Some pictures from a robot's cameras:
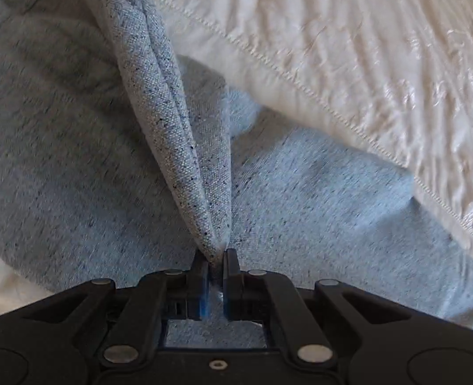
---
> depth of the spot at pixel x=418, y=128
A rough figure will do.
358 millimetres
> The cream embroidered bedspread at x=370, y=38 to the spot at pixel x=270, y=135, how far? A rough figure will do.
251 millimetres
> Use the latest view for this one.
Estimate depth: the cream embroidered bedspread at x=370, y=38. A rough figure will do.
372 millimetres
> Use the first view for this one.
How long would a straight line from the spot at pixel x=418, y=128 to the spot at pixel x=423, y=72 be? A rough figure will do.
111 millimetres
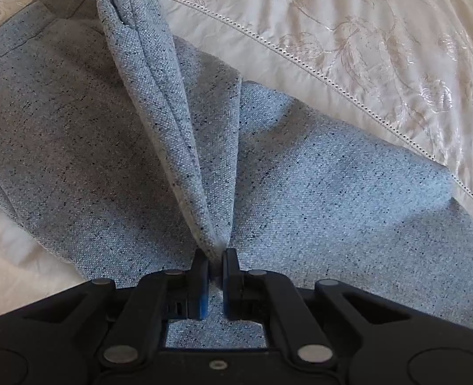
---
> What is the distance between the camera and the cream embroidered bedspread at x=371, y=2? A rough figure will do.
372 millimetres
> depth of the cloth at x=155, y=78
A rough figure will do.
142 millimetres
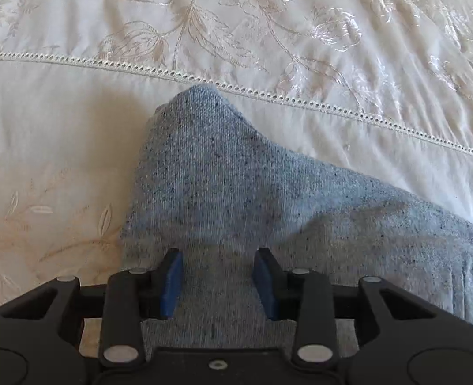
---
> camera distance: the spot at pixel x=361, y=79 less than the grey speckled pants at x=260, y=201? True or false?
false
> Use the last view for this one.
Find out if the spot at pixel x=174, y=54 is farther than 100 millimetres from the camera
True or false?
true
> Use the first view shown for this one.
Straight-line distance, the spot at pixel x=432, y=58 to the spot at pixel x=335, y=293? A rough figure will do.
489 millimetres
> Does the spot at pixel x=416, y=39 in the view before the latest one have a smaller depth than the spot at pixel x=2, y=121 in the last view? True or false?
false
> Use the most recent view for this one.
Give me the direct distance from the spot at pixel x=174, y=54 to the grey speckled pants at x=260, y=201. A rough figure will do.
133 millimetres
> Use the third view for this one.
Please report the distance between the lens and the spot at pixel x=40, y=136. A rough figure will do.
182 millimetres
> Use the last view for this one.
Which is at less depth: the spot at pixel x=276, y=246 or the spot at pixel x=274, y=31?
the spot at pixel x=276, y=246
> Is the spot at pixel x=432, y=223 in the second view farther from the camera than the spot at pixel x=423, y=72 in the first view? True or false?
false
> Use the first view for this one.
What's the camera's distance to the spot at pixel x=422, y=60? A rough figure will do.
405 millimetres
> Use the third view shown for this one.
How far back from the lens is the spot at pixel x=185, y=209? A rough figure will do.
151 millimetres
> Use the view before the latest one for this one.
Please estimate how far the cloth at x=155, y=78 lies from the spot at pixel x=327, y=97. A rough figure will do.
204 millimetres
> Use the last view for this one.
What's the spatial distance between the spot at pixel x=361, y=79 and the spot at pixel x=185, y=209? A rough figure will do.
186 millimetres
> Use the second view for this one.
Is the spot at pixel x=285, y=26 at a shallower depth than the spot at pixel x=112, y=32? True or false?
false
